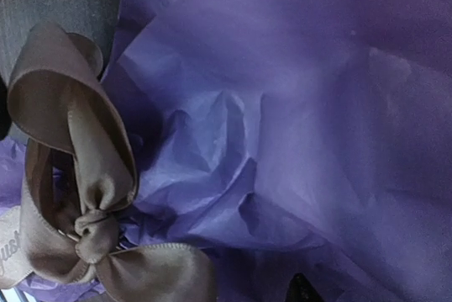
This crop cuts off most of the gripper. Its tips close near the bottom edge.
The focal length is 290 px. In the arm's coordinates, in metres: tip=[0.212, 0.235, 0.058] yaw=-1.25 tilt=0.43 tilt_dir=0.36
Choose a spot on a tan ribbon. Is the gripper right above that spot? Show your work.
Tan ribbon: at (62, 241)
Where the gripper would land: (242, 287)
Error right in the image ≈ -0.055 m
Error up in the image ≈ 0.021 m
Image right, in the arm's axes = (cos(yaw), sin(yaw)) = (cos(-1.25), sin(-1.25)) = (0.315, -0.949)
Image up, in the arm's axes = (-sin(yaw), cos(yaw)) = (0.949, 0.315)
Move = error right × image right + error up × image up = -0.055 × (0.315, -0.949) + 0.021 × (0.949, 0.315) = (0.003, 0.059) m
New position = tip + move = (0.212, 0.235) + (0.003, 0.059) = (0.215, 0.294) m
Length of the move = √(0.003² + 0.059²) = 0.059 m
Lined up (within 0.02 m)? 0.059 ≥ 0.02, so no
